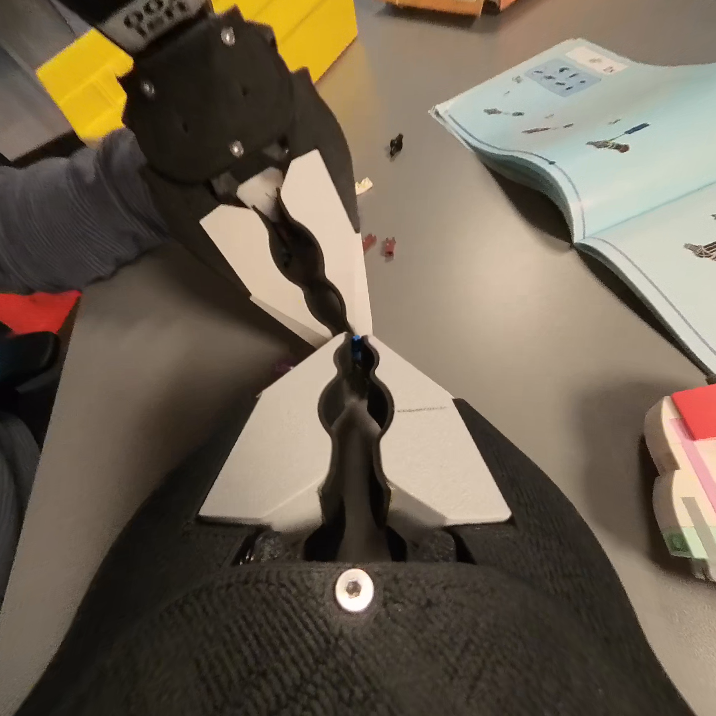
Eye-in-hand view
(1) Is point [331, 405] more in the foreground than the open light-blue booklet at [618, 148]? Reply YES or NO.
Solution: YES
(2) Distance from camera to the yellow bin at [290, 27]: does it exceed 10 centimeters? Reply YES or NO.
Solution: YES
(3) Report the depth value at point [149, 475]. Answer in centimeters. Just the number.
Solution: 18.5
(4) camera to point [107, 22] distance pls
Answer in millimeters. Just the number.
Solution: 107
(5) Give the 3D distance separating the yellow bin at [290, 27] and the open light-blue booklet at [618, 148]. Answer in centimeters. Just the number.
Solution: 32.7
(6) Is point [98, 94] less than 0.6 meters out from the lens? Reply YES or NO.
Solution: YES
